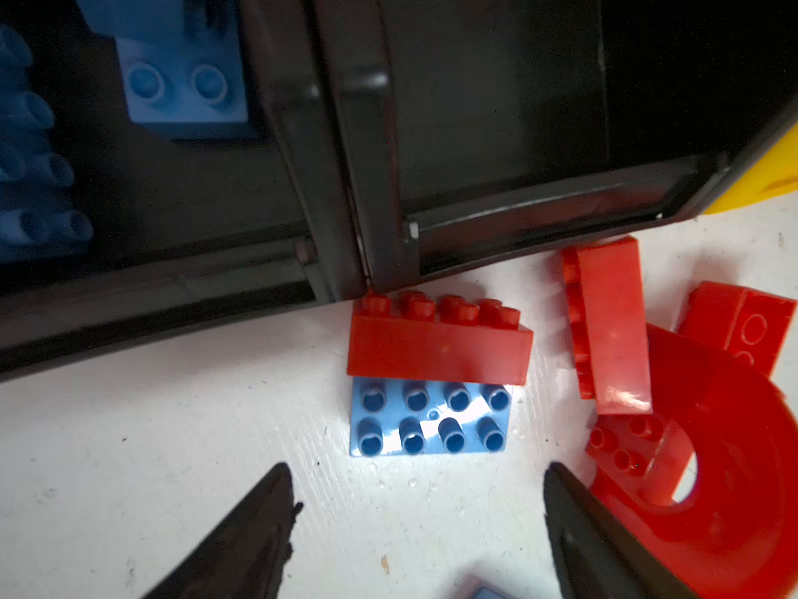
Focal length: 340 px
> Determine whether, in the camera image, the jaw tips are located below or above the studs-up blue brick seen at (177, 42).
The jaw tips appear below the studs-up blue brick seen at (177, 42) in the camera image.
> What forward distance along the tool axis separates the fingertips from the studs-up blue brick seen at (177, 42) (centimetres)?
Approximately 4.9 cm.
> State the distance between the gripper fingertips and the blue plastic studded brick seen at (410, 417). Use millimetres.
That's about 33 mm.
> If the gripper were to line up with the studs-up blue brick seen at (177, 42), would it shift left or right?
The studs-up blue brick seen at (177, 42)? left.
